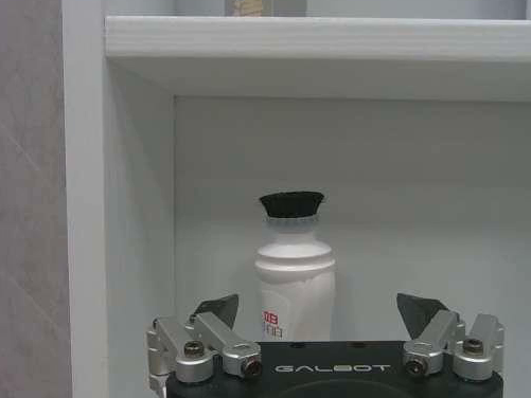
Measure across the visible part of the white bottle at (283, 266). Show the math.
Actual span ≈ 4.0 cm
Opposite edges: (254, 266), (335, 266)
Span in the image = 335 - 254 = 81 px
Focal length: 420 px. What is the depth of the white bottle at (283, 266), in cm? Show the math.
Depth = focal length · actual span / span in the image = 420 · 4.0 / 81 = 20.7 cm
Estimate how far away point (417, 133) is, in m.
0.268
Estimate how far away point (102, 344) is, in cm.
18.8
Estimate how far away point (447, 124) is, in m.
0.267
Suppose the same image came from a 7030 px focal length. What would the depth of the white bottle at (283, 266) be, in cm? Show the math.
Depth = focal length · actual span / span in the image = 7030 · 4.0 / 81 = 347.2 cm
